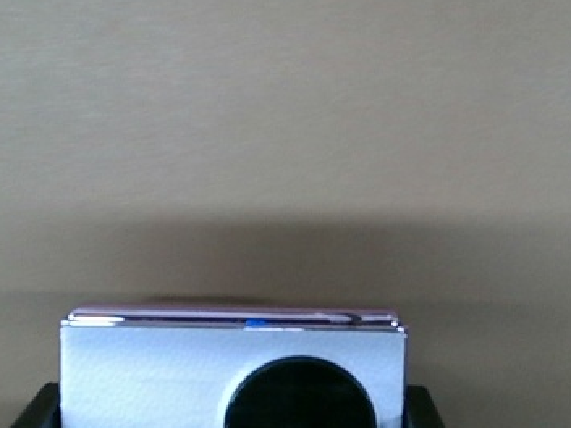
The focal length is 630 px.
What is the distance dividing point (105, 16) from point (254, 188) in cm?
6.1

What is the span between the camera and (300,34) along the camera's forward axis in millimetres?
169

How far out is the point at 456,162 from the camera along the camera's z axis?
6.91 inches

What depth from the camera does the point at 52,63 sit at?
0.540 feet

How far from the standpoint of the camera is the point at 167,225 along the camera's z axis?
0.171m

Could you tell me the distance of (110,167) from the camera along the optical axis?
16.8 centimetres

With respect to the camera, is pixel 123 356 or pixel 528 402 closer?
pixel 123 356

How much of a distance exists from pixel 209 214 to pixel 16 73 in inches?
2.52

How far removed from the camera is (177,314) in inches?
5.38

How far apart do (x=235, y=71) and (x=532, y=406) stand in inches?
4.99

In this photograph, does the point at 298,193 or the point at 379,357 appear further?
the point at 298,193

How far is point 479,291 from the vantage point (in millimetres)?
179

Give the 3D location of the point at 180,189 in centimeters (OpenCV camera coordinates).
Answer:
(-2.9, -0.7, 17.0)

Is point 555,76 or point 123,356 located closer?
point 123,356

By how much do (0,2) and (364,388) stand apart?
0.440 feet

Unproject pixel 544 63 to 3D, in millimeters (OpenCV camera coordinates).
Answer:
(73, -42, 175)

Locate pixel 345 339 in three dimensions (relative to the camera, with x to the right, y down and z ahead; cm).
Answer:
(1.2, 2.6, 13.3)

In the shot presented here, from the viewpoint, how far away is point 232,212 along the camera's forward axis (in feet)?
0.564

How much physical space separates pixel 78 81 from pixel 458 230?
112 mm

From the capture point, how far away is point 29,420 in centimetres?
13.5

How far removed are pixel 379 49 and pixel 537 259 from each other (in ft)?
0.244
